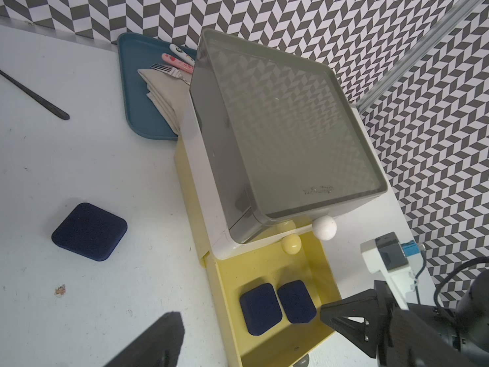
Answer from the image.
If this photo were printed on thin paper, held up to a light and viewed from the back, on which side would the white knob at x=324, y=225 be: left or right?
left

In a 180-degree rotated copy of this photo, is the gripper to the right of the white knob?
yes

